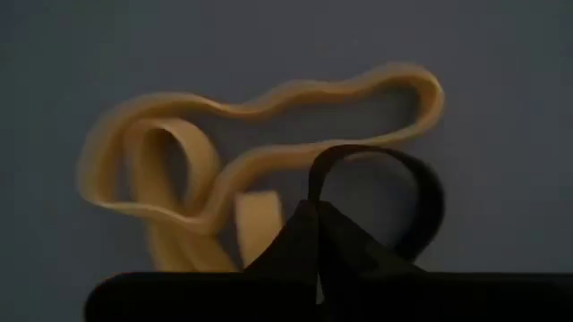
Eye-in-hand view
Range to the point at 234,13? Give it in m. Roughly is fine.
Answer: 0.14
Does the point at 30,48 lie beyond 0.3 m of the camera? Reply YES or NO.
Answer: NO.
So how far away from us is the point at 298,53 in this picture? Give it in m. Roughly is fine.
Answer: 0.14
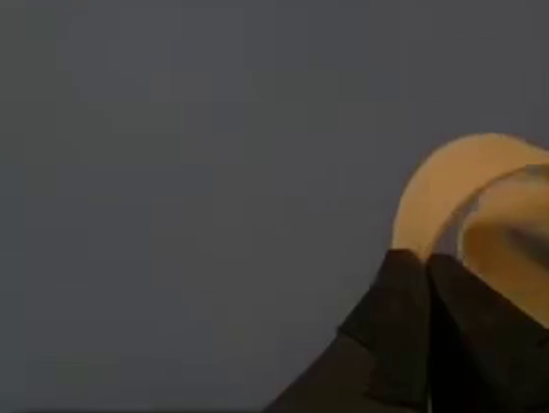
Range to the point at 505,206? Give it in m. Roughly is fine.
Answer: 0.15
Does the point at 342,181 lie beyond 0.074 m of the camera? Reply YES or NO.
Answer: YES.
So how far away from us is the point at 127,316 in this picture? Give it in m. Roughly is fine.
Answer: 0.18
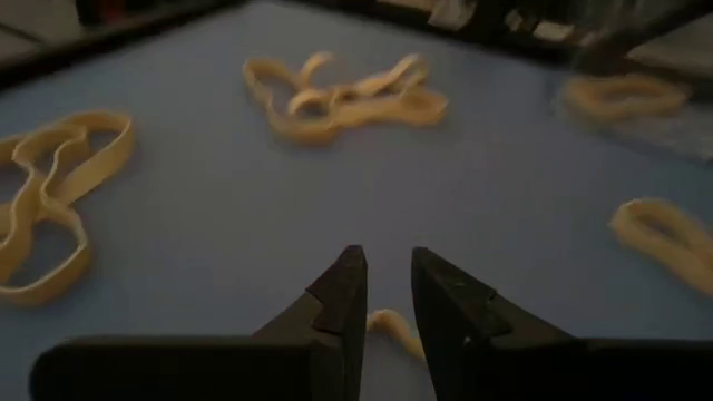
Range to the point at 506,37? Give it in m. Roughly is fine.
Answer: 0.50
Does the point at 481,28 lie beyond 0.3 m of the camera? Reply YES or NO.
Answer: YES.
So how far away from us is the point at 438,295 in this picture? Give it in m. Roughly is fine.
Answer: 0.08
